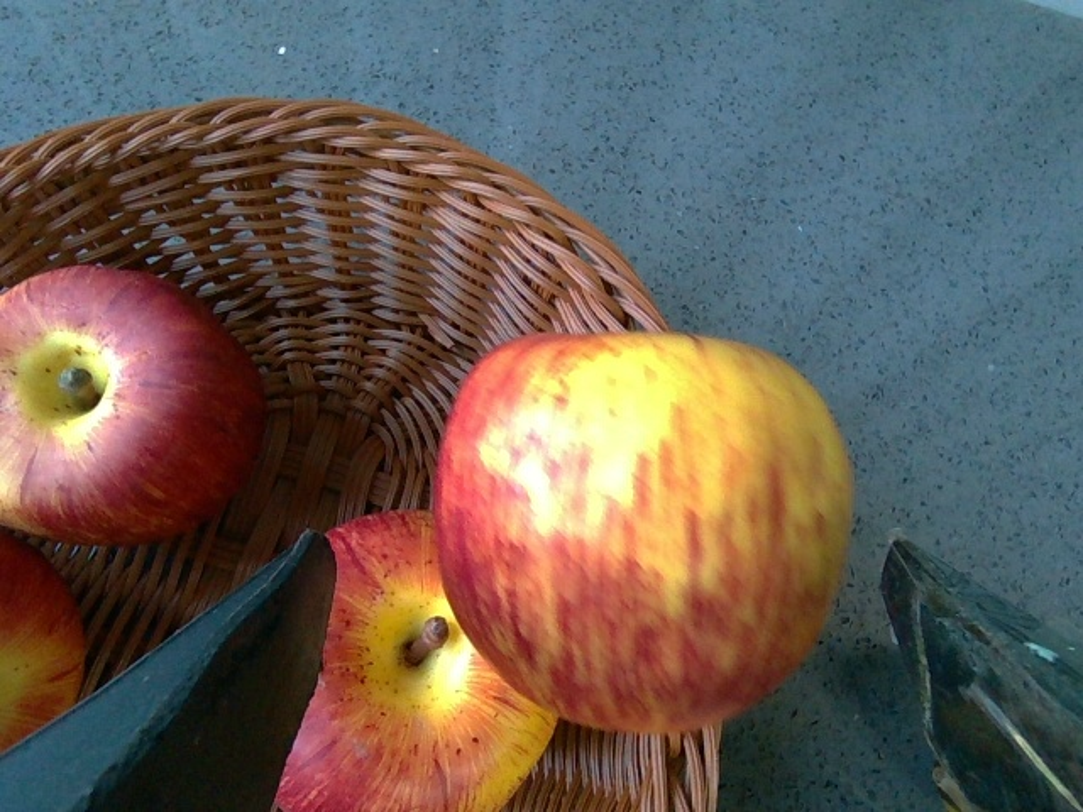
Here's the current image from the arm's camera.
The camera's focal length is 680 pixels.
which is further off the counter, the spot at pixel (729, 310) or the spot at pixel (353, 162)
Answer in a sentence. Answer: It's the spot at pixel (353, 162).
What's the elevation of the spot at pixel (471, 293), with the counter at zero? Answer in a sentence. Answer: Its height is 37 mm.
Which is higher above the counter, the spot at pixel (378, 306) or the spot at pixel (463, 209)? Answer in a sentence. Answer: It's the spot at pixel (463, 209).
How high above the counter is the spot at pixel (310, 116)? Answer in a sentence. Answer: It's 70 mm up.
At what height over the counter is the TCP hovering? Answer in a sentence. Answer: The drop is 123 mm.
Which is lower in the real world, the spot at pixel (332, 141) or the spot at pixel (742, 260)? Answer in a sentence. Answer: The spot at pixel (742, 260) is lower.
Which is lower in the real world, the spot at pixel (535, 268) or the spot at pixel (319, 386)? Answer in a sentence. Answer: It's the spot at pixel (319, 386).
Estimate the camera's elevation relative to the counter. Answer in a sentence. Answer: The camera is at 224 mm.
